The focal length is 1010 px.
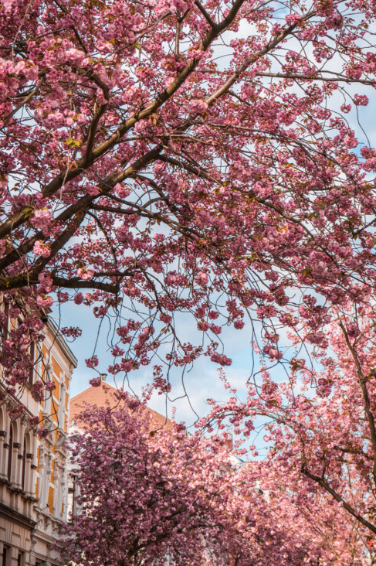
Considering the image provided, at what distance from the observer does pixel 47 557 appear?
42988 millimetres

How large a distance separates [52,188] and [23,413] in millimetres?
5793

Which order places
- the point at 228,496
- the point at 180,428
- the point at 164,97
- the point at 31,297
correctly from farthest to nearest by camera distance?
the point at 228,496, the point at 180,428, the point at 31,297, the point at 164,97

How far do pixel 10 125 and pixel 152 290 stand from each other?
337cm

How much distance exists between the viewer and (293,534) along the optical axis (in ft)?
194

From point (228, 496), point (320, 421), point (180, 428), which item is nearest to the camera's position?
point (180, 428)

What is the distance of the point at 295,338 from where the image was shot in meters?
20.7

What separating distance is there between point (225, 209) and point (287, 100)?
5.25 ft

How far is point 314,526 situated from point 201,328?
34.4 meters

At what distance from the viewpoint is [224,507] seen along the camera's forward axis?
40.3 meters

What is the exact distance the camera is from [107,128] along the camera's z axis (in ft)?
35.0

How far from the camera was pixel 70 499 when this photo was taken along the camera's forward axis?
54.6 meters

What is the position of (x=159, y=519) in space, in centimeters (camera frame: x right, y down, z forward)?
(-103, 857, 3650)

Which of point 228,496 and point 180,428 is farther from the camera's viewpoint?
point 228,496

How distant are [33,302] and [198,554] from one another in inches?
1222

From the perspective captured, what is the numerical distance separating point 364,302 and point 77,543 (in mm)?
29233

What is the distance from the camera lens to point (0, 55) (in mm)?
9817

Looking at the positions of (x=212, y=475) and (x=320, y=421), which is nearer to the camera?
(x=320, y=421)

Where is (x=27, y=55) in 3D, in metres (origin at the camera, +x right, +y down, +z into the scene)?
(-1.58, -2.23, 9.99)

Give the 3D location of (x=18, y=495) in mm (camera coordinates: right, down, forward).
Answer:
(-5887, 7346, 34896)

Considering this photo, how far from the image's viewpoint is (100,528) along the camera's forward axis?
37238mm

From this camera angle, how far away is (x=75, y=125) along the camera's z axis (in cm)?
989

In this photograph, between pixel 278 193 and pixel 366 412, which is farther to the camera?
pixel 366 412
